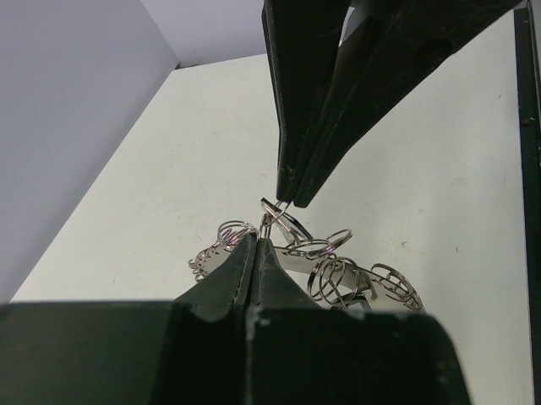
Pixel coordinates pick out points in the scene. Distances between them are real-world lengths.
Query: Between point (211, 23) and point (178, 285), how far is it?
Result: The actual distance between point (178, 285) and point (211, 23) is close to 23.7in.
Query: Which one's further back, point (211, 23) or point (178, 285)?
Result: For point (211, 23) versus point (178, 285), the deeper object is point (211, 23).
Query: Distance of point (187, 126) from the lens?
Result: From the viewpoint of this photo, point (187, 126) is 25.5in away.
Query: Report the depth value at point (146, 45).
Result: Point (146, 45) is at a depth of 30.3in.
